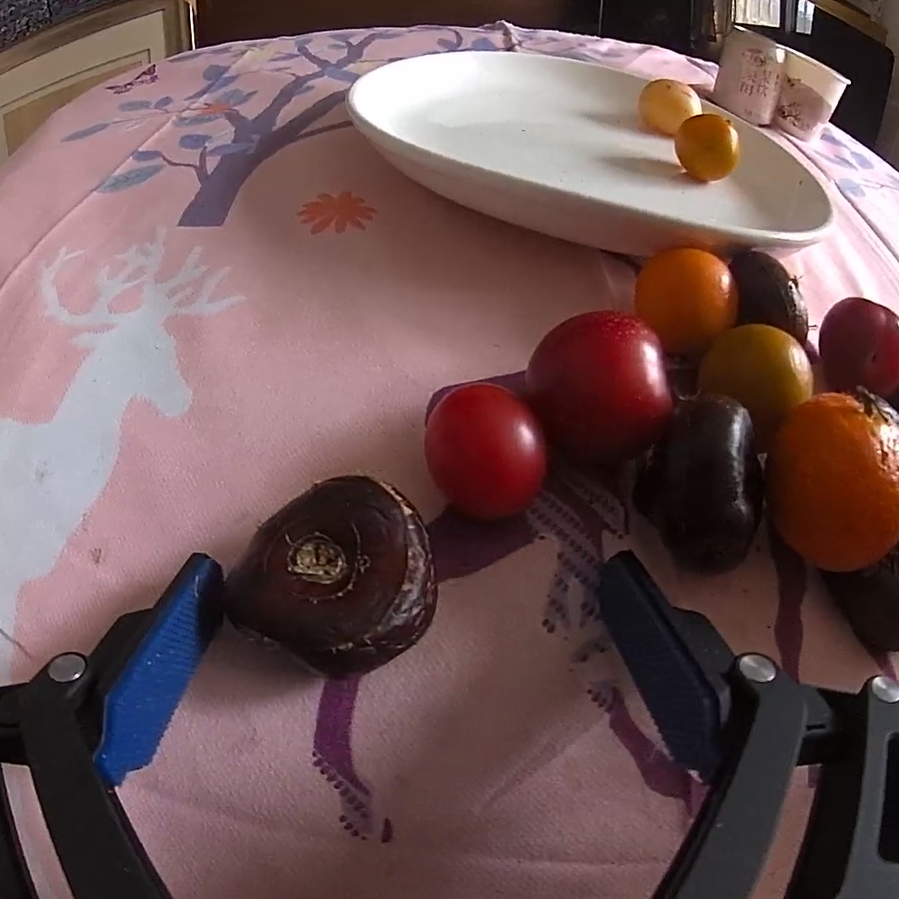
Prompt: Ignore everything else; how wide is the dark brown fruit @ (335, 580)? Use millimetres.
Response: approx. 39 millimetres

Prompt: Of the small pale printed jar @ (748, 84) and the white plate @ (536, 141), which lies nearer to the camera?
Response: the white plate

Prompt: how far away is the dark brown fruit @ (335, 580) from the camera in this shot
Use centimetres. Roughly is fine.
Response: approx. 10 centimetres

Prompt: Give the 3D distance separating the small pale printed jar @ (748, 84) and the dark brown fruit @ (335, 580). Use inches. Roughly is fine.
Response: approx. 20 inches

